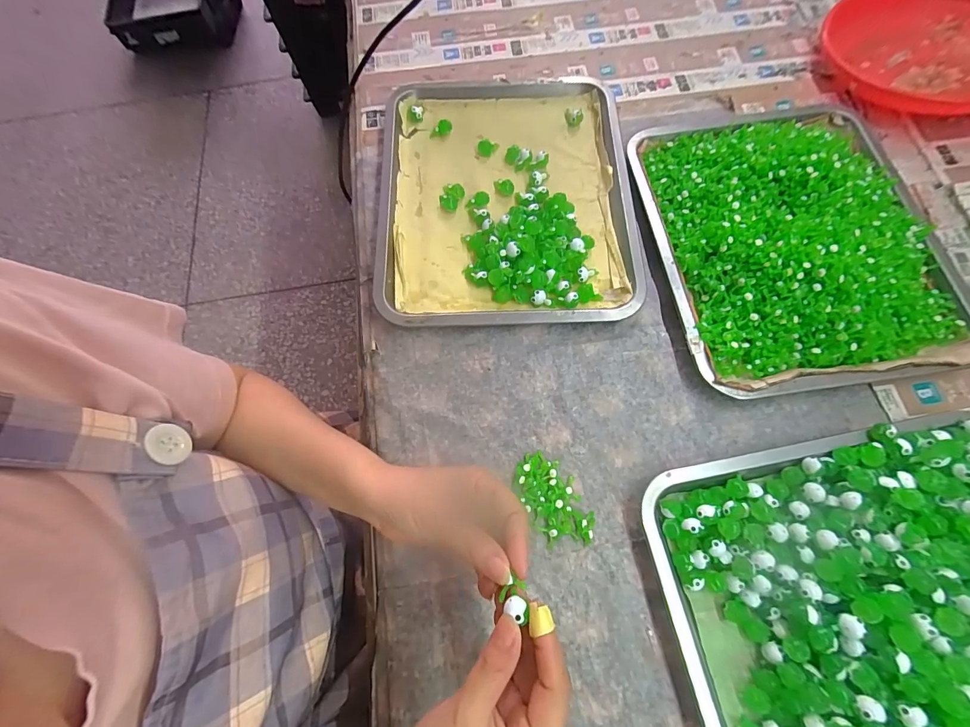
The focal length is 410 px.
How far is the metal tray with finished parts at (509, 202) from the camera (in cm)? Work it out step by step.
Edge pixels: (376, 236), (640, 236)
Physical span: about 28.5 cm
Apparent span = 640 - 376 = 264 px
Depth = focal length * physical span / apparent span = 410 * 28.5 / 264 = 44.3 cm
